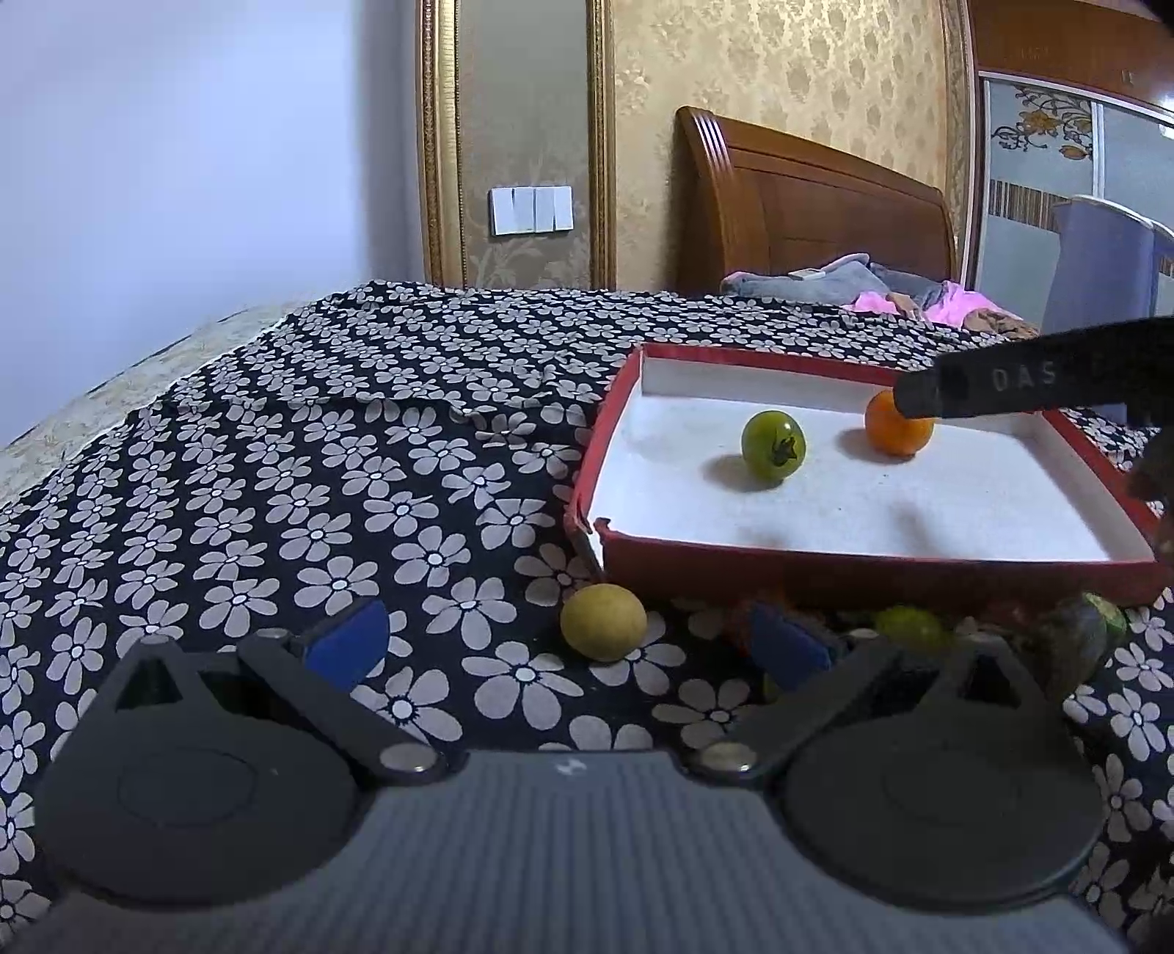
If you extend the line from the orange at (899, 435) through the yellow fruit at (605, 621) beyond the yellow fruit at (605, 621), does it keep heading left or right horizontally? left
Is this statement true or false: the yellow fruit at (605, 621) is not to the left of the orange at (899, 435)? false
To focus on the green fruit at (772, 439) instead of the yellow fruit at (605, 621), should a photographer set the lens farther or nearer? farther
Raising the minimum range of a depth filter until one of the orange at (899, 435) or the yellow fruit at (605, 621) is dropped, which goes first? the yellow fruit
